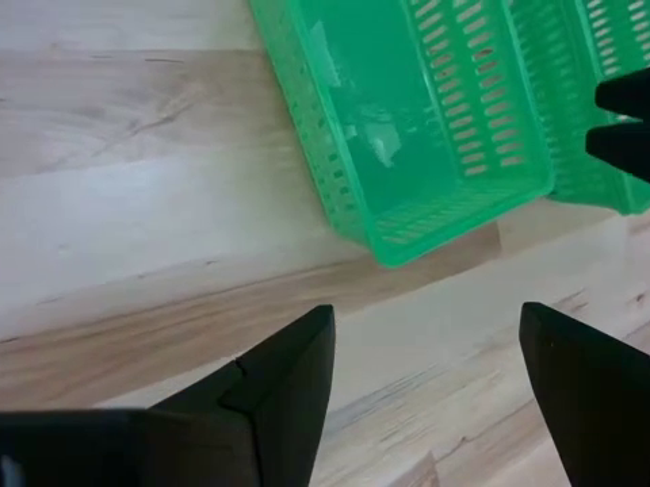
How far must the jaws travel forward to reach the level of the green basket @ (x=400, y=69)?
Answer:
16.6 cm
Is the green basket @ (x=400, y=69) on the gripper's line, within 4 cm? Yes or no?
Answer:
No
